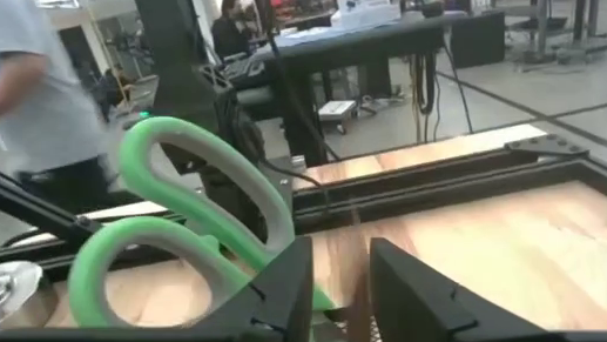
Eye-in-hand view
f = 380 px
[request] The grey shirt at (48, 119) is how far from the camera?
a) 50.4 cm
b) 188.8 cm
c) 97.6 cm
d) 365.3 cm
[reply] c) 97.6 cm
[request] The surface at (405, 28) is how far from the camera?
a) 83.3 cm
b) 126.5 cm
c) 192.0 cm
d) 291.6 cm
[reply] a) 83.3 cm
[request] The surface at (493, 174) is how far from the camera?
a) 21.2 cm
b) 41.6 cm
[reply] b) 41.6 cm
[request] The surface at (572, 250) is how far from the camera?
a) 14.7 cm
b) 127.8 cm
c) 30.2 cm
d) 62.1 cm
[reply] c) 30.2 cm
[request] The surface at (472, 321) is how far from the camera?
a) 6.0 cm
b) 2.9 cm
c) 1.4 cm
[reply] a) 6.0 cm
